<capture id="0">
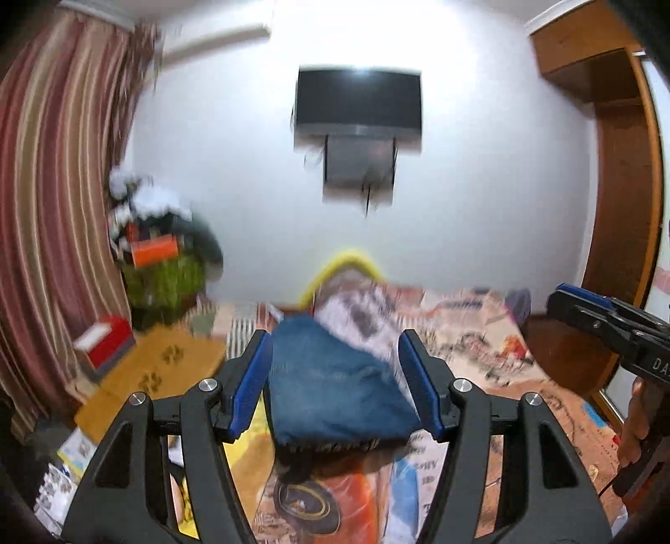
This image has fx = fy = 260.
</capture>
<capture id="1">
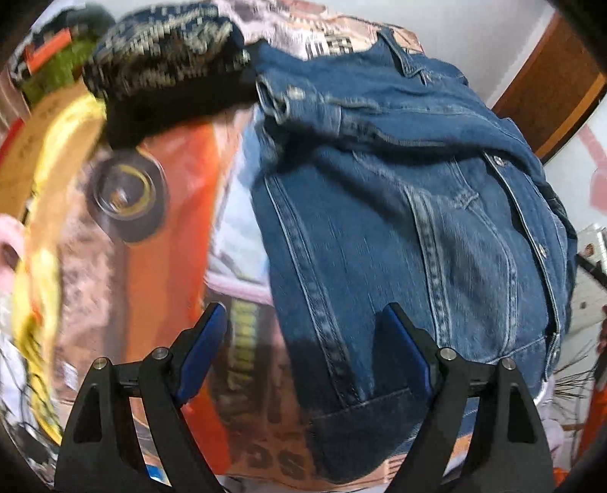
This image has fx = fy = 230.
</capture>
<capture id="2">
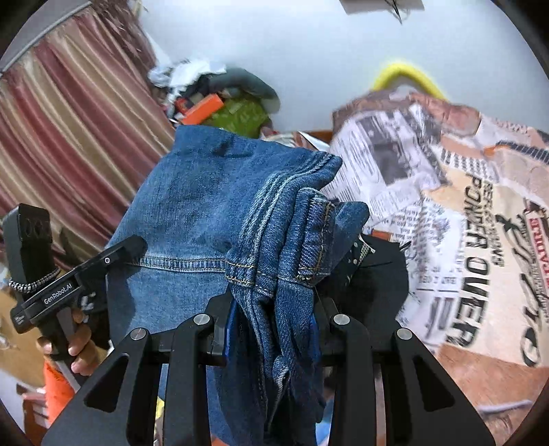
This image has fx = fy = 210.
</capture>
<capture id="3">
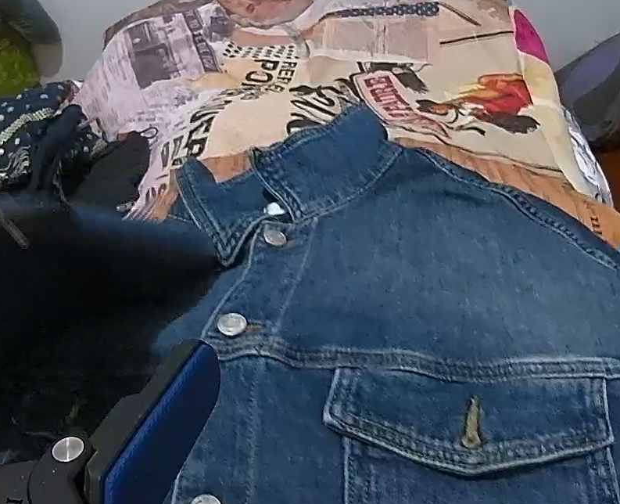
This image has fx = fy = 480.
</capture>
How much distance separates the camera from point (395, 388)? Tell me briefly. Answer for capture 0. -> Around 0.41 m.
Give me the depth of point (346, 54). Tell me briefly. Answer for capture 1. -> About 0.26 m.
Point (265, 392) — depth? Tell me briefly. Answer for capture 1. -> Roughly 0.13 m.
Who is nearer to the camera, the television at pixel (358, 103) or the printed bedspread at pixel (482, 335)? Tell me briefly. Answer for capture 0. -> Looks like the printed bedspread.
